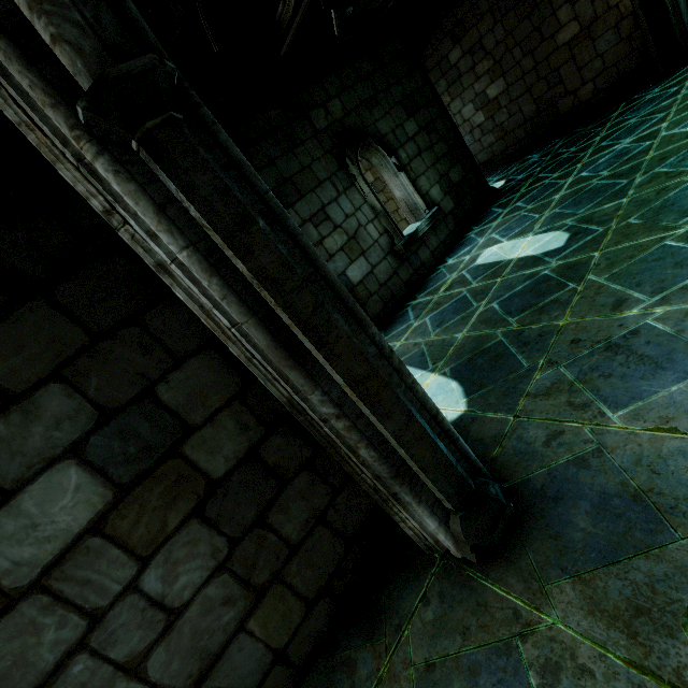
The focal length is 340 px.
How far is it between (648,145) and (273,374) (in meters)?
6.92

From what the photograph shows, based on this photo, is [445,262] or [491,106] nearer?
[445,262]

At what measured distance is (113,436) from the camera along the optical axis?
186 cm

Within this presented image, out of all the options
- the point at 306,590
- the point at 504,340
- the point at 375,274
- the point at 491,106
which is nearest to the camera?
the point at 306,590

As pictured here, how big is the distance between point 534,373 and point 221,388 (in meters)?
2.68

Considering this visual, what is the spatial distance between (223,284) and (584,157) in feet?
26.7

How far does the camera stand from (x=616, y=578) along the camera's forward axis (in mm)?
1698

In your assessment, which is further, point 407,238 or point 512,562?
point 407,238

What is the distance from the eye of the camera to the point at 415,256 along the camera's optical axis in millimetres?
7227

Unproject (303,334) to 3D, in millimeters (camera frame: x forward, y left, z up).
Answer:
(1765, 207, 47)

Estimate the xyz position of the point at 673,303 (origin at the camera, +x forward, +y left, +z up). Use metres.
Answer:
(2.75, -2.63, 0.32)

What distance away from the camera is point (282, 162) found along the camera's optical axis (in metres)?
5.81

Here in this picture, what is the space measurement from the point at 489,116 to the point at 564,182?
18.2 feet

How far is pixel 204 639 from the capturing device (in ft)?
6.60

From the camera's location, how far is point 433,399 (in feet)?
12.5

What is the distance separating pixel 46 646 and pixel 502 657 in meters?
2.25

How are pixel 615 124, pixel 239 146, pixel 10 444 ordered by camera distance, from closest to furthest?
pixel 10 444
pixel 239 146
pixel 615 124

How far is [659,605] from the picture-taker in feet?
5.05

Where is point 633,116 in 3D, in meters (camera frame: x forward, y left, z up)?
(6.77, -5.70, 4.47)

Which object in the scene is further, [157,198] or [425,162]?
[425,162]

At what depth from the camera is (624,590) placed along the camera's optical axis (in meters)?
1.65

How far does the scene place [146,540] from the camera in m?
1.91

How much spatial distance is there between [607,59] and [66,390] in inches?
475
